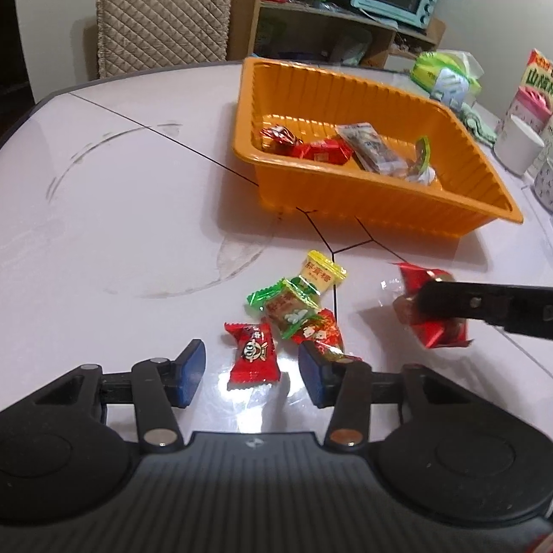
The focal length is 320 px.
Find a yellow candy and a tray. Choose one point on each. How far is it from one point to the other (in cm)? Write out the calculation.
Yellow candy: pixel (322, 272), depth ≈ 21.8 cm
Tray: pixel (369, 209), depth ≈ 25.2 cm
Offset across the image ≈ 7.3 cm
Depth offset = 25.2 − 21.8 = 3.4 cm
Distance = √(offset across the image² + depth offset²) = √(7.3² + 3.4²) = 8.1 cm
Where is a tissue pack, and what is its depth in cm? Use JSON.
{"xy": [445, 72], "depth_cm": 40.7}
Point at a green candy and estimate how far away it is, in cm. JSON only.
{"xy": [289, 307], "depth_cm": 19.4}
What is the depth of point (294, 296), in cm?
20.0
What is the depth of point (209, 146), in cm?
30.5
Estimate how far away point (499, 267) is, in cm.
27.3
